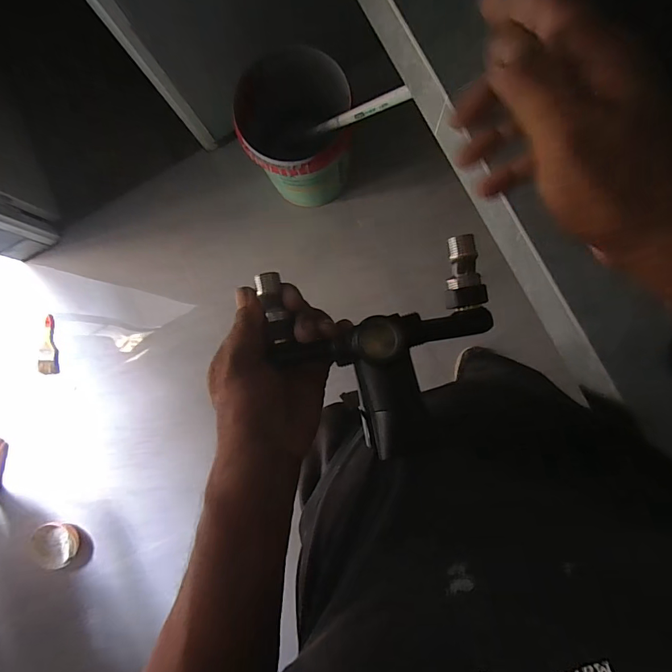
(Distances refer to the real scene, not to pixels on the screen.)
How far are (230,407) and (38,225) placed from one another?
1.463m

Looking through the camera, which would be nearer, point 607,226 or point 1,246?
point 607,226

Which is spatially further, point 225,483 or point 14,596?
point 14,596

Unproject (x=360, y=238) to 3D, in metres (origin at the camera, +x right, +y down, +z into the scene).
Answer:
(0.085, -0.336, 1.396)

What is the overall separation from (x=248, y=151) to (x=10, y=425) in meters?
1.248

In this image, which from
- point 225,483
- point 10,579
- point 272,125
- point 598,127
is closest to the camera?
point 598,127

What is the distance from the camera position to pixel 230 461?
27.8cm

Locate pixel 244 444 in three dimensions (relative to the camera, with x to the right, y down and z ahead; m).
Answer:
(-0.063, 0.075, 0.280)

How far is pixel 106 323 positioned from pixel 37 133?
67.7 cm

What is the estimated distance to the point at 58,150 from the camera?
1.375m

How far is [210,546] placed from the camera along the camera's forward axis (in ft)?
0.910

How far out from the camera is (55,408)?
4.559ft

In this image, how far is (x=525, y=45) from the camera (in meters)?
0.187

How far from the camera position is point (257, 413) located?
0.286 m

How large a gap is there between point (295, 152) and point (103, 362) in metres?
0.985

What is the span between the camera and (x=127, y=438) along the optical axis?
55.45 inches

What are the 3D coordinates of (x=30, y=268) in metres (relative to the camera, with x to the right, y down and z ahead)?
(-1.052, -0.232, 1.393)

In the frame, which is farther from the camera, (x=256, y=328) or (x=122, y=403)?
(x=122, y=403)

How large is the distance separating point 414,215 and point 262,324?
112.6 centimetres

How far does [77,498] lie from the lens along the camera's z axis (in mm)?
1350

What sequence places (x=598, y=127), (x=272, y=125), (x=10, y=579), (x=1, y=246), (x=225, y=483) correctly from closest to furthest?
(x=598, y=127) → (x=225, y=483) → (x=272, y=125) → (x=1, y=246) → (x=10, y=579)

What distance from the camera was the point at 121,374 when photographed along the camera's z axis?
1.390 m

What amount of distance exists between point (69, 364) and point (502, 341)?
148.3 centimetres
